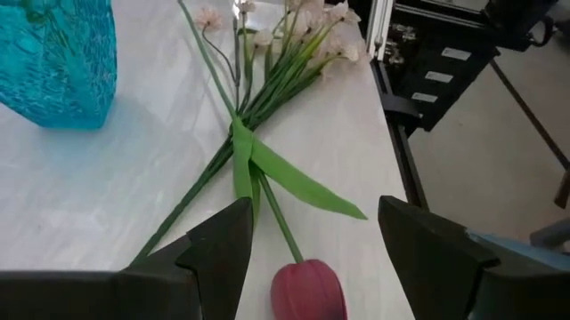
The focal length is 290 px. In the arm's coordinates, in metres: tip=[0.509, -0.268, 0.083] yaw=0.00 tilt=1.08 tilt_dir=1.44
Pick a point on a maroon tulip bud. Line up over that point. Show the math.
Maroon tulip bud: pixel (307, 289)
Where the gripper would land: (285, 261)
Offset right in the image ≈ 0.009 m
Offset up in the image ≈ -0.014 m
Image right, in the arm's axes = (cos(yaw), sin(yaw)) = (cos(0.00), sin(0.00)) = (1.000, 0.000)
Image up, in the arm's axes = (-sin(yaw), cos(yaw)) = (0.000, 1.000)
Move = offset right · image right + offset up · image up = 0.009 · (1.000, 0.000) + (-0.014) · (0.000, 1.000) = (0.009, -0.014) m
Target = tip + move = (0.509, -0.268) + (0.009, -0.014) = (0.518, -0.282) m
Distance to move = √(0.009² + (-0.014)²) = 0.017 m
Already lined up (within 0.02 m)? 0.017 < 0.02, so yes
